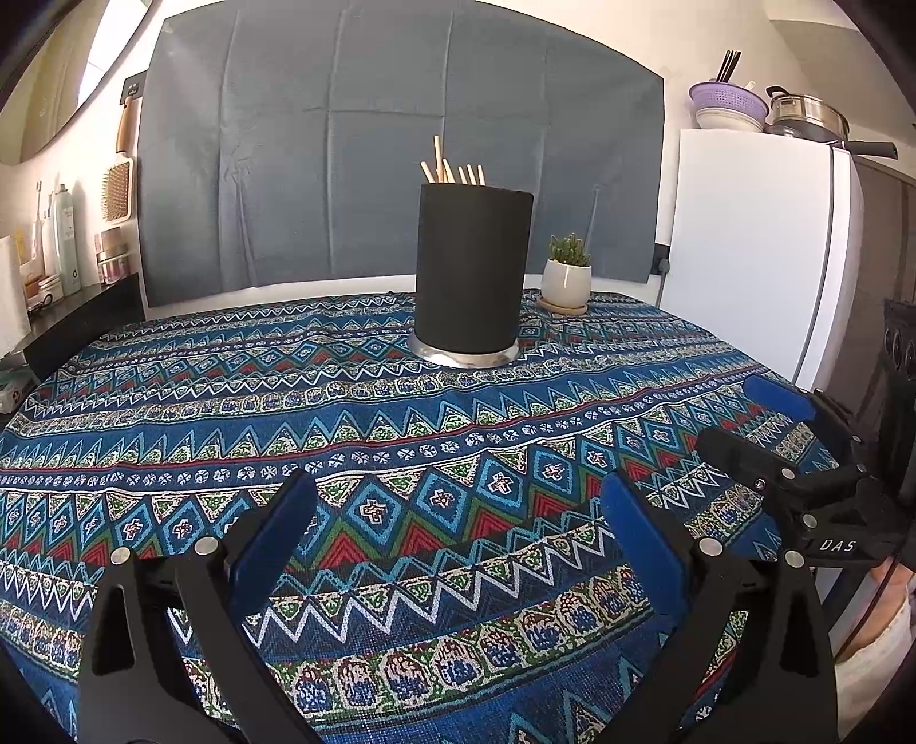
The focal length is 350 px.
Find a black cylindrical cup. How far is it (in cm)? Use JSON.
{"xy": [472, 238], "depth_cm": 27.9}
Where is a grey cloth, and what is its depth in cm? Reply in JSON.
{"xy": [291, 122], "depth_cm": 43.2}
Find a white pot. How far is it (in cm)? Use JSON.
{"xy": [564, 285], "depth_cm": 49.9}
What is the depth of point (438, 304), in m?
0.314
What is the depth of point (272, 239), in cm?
51.7
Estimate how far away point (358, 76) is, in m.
0.428
